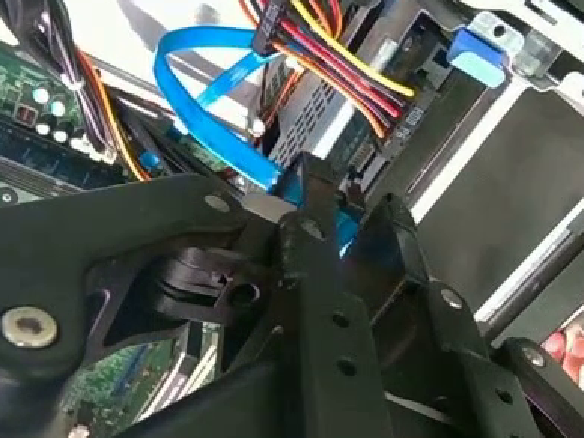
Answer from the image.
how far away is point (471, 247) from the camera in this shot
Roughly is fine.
26 cm

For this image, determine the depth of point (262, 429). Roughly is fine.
8 cm

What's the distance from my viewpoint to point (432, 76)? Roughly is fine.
18 cm

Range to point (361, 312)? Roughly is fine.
10 cm

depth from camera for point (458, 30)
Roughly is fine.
17 cm

